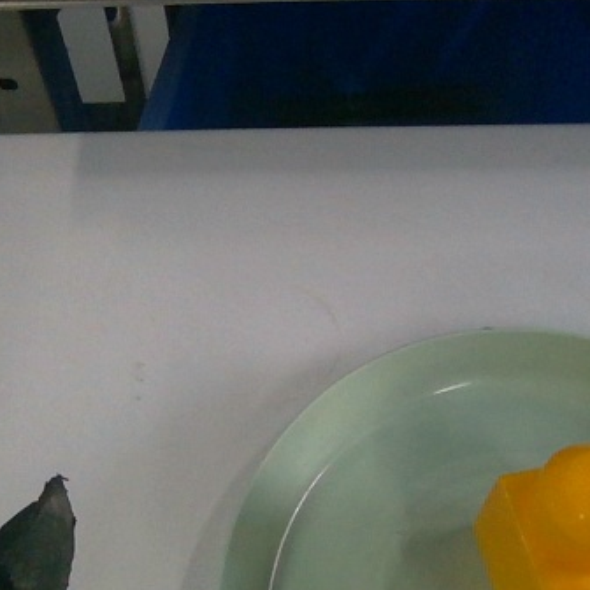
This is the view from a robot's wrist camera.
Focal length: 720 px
<question>What lateral correction lines the TCP up with the orange-yellow block, in millimetres? No need to be exact.</question>
<answer>50 mm right</answer>
